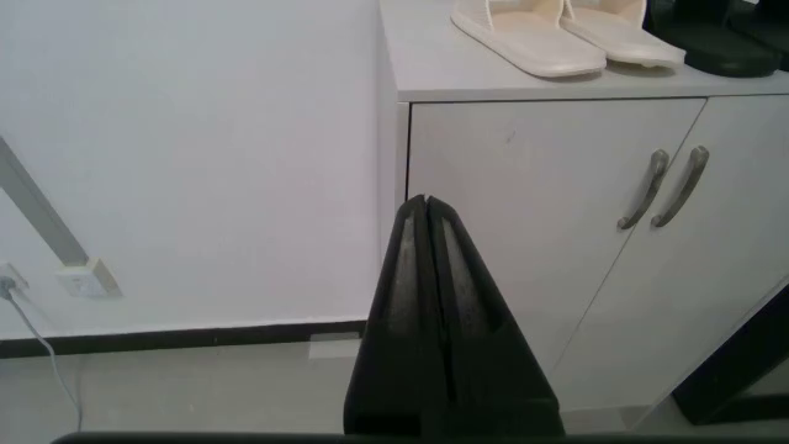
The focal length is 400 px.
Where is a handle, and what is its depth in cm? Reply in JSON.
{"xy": [699, 154], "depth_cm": 38.2}
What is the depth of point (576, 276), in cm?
50.3
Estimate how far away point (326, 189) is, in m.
0.740
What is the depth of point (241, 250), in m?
0.822
